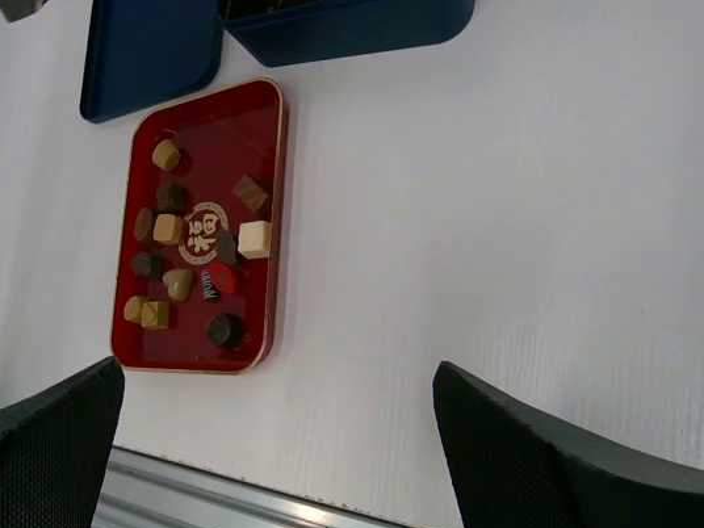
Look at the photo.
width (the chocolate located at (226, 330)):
1 in
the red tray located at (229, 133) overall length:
9 in
